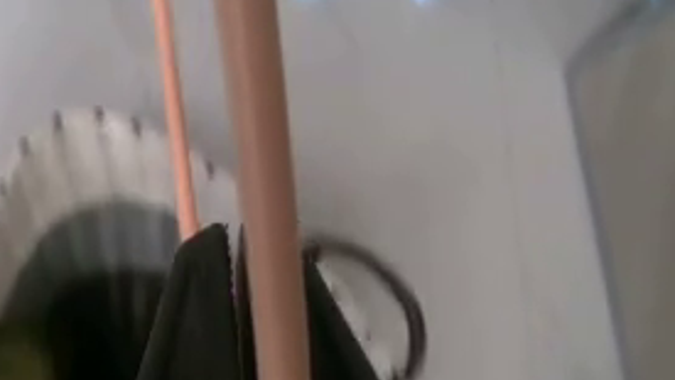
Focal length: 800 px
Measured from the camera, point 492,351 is 115.3 cm away.
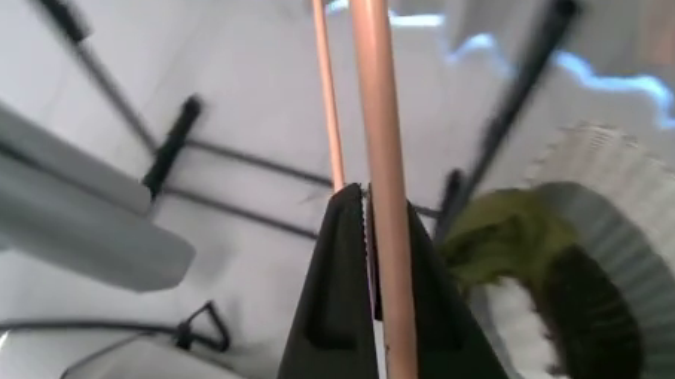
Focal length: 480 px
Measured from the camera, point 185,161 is 125.1 cm away.
